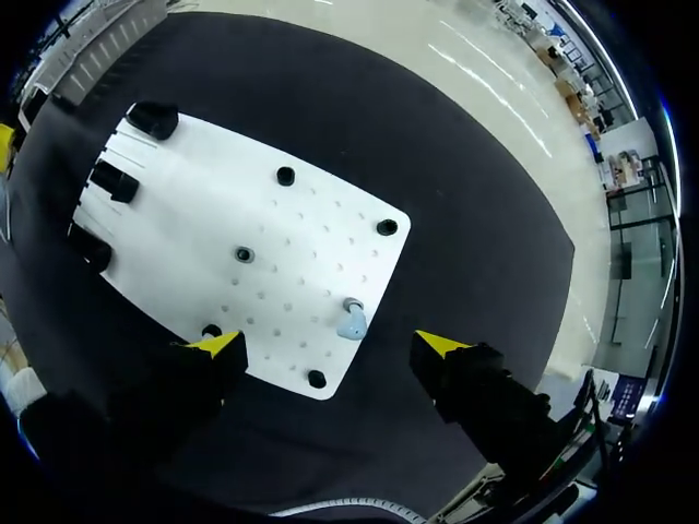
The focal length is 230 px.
In the real scene, the pale blue earbud @ (350, 321) and the surface at (372, 354) are separated by 5.4 cm, point to point.
In the real scene, the surface at (455, 131) and the surface at (395, 280) are separated by 17.5 cm, point to point.
In the real scene, the surface at (447, 175) and the surface at (295, 259) are separated by 15.7 cm, point to point.
In the real scene, the surface at (426, 438) and the surface at (459, 430) are separated by 5.1 cm, point to point.
